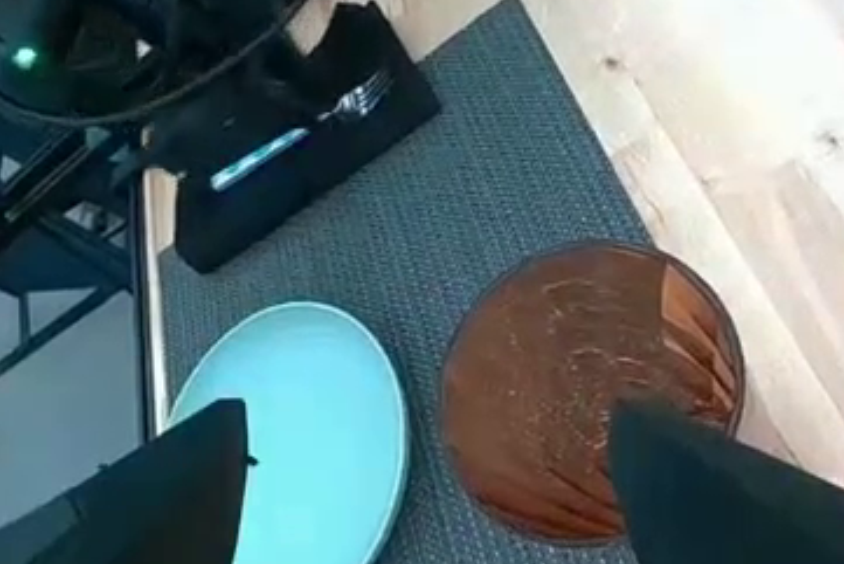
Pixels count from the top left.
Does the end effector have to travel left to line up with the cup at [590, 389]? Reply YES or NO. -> NO
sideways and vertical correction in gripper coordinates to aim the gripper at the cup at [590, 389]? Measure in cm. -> 5.5 cm to the right / 4.3 cm down
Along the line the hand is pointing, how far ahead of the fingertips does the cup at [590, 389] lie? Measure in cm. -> 9.2 cm
